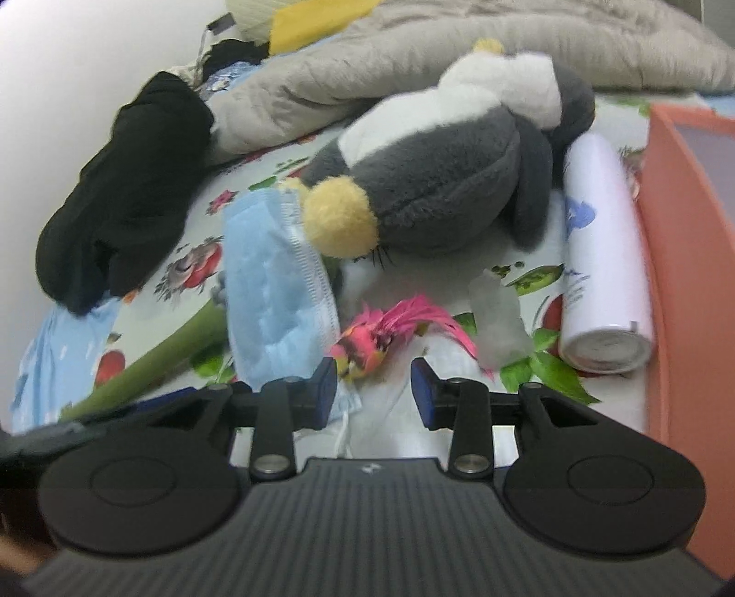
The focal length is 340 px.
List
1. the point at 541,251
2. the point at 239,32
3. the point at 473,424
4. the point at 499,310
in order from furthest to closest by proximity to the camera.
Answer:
1. the point at 239,32
2. the point at 541,251
3. the point at 499,310
4. the point at 473,424

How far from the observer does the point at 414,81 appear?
419 millimetres

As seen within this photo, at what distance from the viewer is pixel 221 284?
0.285 meters

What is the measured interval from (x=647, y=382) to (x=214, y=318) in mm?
342

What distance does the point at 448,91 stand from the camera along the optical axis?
9.49 inches

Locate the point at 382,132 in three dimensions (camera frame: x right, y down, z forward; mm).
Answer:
(6, -104, 221)

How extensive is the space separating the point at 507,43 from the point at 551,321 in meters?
0.387

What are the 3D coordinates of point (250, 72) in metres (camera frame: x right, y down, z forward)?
(-0.535, -0.917, 1.214)

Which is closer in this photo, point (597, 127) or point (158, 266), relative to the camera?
point (597, 127)

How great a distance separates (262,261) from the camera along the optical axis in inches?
9.63

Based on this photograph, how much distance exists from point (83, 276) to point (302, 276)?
455 millimetres

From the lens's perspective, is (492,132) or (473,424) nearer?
(473,424)

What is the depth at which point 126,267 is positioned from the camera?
400 millimetres

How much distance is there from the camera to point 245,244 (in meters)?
0.249

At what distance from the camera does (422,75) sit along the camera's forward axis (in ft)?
1.341

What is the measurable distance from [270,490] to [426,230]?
173mm

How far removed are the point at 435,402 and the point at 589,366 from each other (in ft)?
0.478

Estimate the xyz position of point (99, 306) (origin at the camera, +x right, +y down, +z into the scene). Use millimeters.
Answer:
(-451, 40, 428)

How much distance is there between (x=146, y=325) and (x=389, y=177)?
0.363 m

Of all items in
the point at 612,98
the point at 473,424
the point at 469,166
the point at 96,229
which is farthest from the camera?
the point at 96,229

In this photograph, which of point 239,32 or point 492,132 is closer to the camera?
point 492,132

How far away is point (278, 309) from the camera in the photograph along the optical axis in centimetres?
24.5

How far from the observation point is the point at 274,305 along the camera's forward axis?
24.6cm
